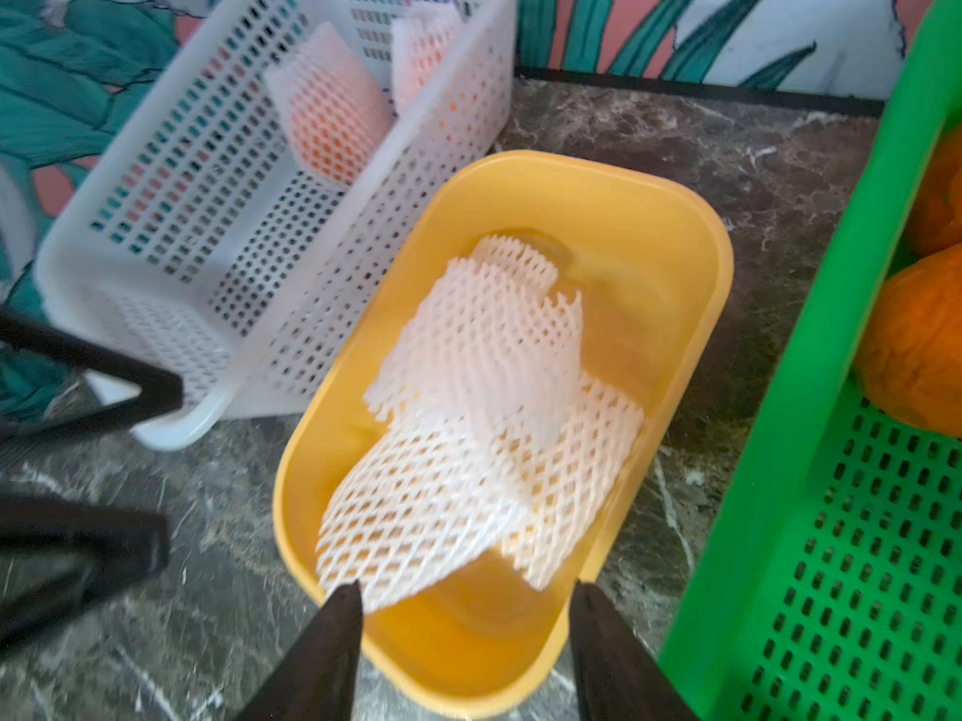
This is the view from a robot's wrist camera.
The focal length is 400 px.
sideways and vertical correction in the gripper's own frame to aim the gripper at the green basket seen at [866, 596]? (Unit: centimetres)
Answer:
17.0 centimetres to the right, 6.8 centimetres down.
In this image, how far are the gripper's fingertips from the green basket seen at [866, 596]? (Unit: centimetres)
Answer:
19.0 centimetres.
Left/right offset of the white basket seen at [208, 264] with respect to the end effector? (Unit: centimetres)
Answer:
23.2 centimetres to the left.
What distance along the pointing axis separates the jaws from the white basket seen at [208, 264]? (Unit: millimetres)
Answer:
302 millimetres.
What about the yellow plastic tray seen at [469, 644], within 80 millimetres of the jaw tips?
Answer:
Nope.
